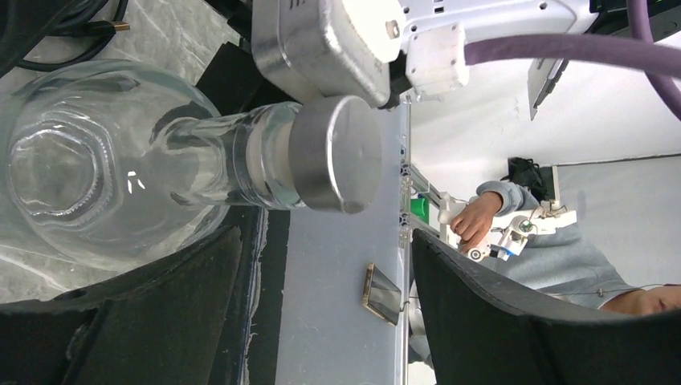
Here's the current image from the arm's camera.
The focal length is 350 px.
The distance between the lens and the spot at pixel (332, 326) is 51 cm.
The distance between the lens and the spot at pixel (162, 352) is 9 cm.
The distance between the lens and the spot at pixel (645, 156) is 212 cm.
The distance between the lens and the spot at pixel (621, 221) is 215 cm.
